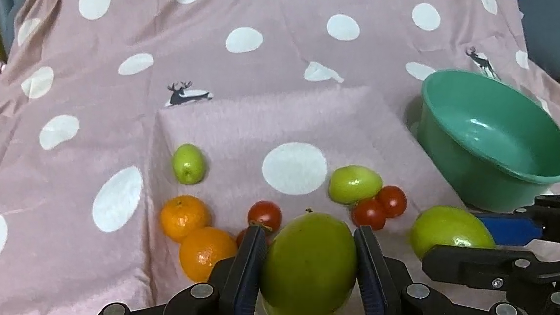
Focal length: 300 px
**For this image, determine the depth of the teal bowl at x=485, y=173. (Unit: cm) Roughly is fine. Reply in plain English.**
Measured from the camera, the teal bowl at x=485, y=173 is 24 centimetres away.

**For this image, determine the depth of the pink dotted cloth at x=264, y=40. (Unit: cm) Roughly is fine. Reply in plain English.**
Measured from the camera, the pink dotted cloth at x=264, y=40 is 51 centimetres away.

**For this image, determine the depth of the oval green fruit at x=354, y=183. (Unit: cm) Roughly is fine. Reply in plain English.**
Measured from the camera, the oval green fruit at x=354, y=183 is 27 centimetres away.

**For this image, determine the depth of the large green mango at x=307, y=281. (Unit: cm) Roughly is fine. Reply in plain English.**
Measured from the camera, the large green mango at x=307, y=281 is 9 centimetres away.

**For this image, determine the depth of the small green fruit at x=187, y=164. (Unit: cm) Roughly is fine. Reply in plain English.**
Measured from the camera, the small green fruit at x=187, y=164 is 27 centimetres away.

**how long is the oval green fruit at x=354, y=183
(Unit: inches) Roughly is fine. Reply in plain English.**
The longest visible dimension of the oval green fruit at x=354, y=183 is 2 inches.

